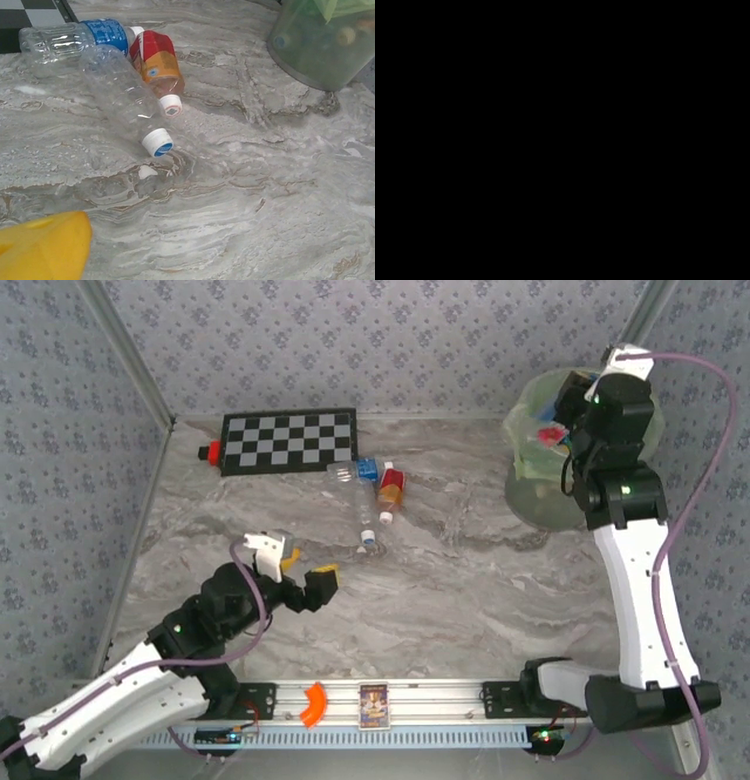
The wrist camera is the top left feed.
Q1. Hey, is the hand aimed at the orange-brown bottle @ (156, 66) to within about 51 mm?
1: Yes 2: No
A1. 2

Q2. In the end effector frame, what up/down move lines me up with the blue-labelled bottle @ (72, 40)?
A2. Up 4 mm

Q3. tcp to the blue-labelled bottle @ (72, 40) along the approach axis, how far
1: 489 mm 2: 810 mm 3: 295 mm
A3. 3

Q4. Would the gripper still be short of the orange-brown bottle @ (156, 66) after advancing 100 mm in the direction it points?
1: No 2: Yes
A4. 2

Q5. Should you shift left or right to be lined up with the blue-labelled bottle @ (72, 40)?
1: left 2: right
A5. 1

